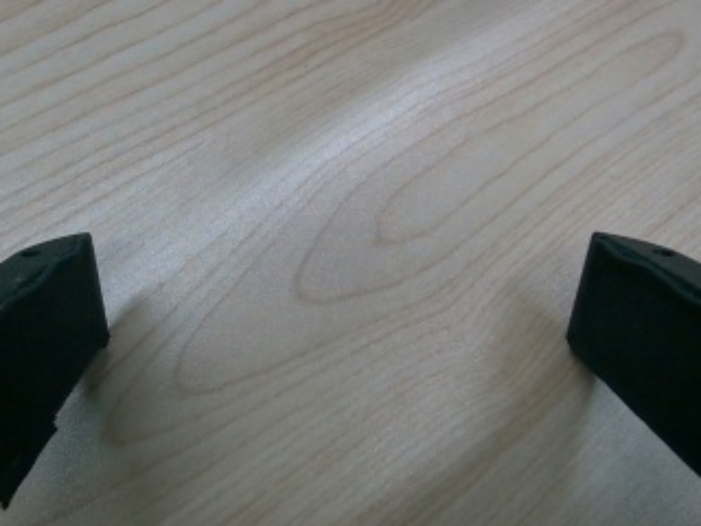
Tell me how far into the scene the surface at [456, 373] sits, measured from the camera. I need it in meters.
About 0.09 m.
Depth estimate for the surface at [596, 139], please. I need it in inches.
About 5 in.
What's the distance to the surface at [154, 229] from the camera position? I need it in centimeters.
About 10 cm.
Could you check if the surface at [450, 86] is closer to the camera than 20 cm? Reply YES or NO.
YES.
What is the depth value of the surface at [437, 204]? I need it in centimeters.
About 11 cm.
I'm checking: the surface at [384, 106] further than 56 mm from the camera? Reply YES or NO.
YES.
